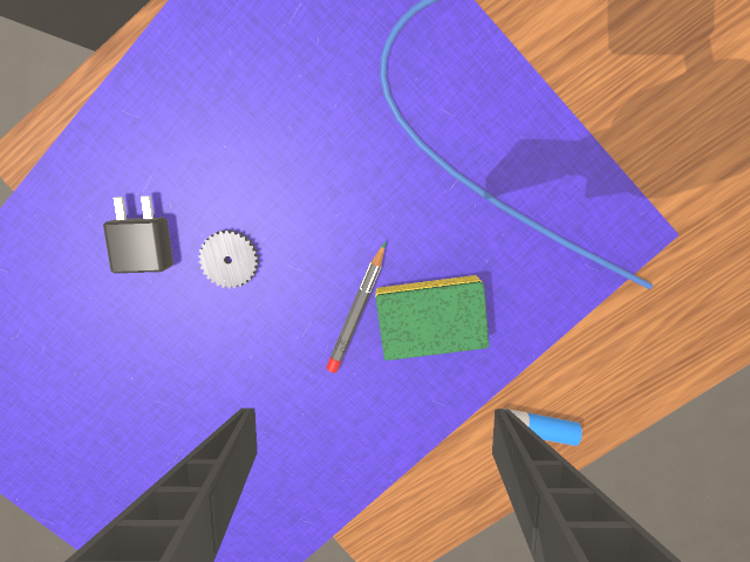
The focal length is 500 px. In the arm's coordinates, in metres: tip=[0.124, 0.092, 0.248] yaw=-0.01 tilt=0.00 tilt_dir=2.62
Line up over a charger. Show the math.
Charger: at (137, 240)
Where the gripper would land: (376, 246)
Gap right in the picture ≈ -0.190 m
Gap up in the picture ≈ 0.009 m
Picture right, in the arm's axes = (cos(yaw), sin(yaw)) = (cos(-0.01), sin(-0.01)) = (1.000, -0.010)
Picture up, in the arm's axes = (-sin(yaw), cos(yaw)) = (0.010, 1.000)
Move = gap right · picture right + gap up · picture up = -0.190 · (1.000, -0.010) + 0.009 · (0.010, 1.000) = (-0.190, 0.011) m
New position = tip + move = (0.124, 0.092) + (-0.190, 0.011) = (-0.066, 0.103) m
Length of the move = √((-0.190)² + 0.011²) = 0.190 m
Lined up already (within 0.02 m)? 0.190 ≥ 0.02, so no
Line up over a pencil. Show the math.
Pencil: at (355, 312)
Where the gripper would land: (376, 246)
Gap right in the picture ≈ -0.017 m
Gap up in the picture ≈ -0.055 m
Picture right, in the arm's axes = (cos(yaw), sin(yaw)) = (cos(-0.01), sin(-0.01)) = (1.000, -0.010)
Picture up, in the arm's axes = (-sin(yaw), cos(yaw)) = (0.010, 1.000)
Move = gap right · picture right + gap up · picture up = -0.017 · (1.000, -0.010) + (-0.055) · (0.010, 1.000) = (-0.018, -0.055) m
New position = tip + move = (0.124, 0.092) + (-0.018, -0.055) = (0.106, 0.037) m
Length of the move = √((-0.018)² + (-0.055)²) = 0.058 m
Lined up already (within 0.02 m)? 0.058 ≥ 0.02, so no
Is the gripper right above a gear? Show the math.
Gear: at (233, 249)
Where the gripper would land: (376, 246)
Gap right in the picture ≈ -0.118 m
Gap up in the picture ≈ -0.001 m
Picture right, in the arm's axes = (cos(yaw), sin(yaw)) = (cos(-0.01), sin(-0.01)) = (1.000, -0.010)
Picture up, in the arm's axes = (-sin(yaw), cos(yaw)) = (0.010, 1.000)
Move = gap right · picture right + gap up · picture up = -0.118 · (1.000, -0.010) + (-0.001) · (0.010, 1.000) = (-0.118, 0.000) m
New position = tip + move = (0.124, 0.092) + (-0.118, 0.000) = (0.006, 0.092) m
Length of the move = √((-0.118)² + 0.000²) = 0.118 m
Lined up (within 0.02 m)? 0.118 ≥ 0.02, so no
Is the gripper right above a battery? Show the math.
Battery: at (552, 427)
Where the gripper would land: (376, 246)
Gap right in the picture ≈ 0.157 m
Gap up in the picture ≈ -0.160 m
Picture right, in the arm's axes = (cos(yaw), sin(yaw)) = (cos(-0.01), sin(-0.01)) = (1.000, -0.010)
Picture up, in the arm's axes = (-sin(yaw), cos(yaw)) = (0.010, 1.000)
Move = gap right · picture right + gap up · picture up = 0.157 · (1.000, -0.010) + (-0.160) · (0.010, 1.000) = (0.155, -0.162) m
New position = tip + move = (0.124, 0.092) + (0.155, -0.162) = (0.279, -0.070) m
Length of the move = √(0.155² + (-0.162)²) = 0.224 m
Lined up (within 0.02 m)? 0.224 ≥ 0.02, so no
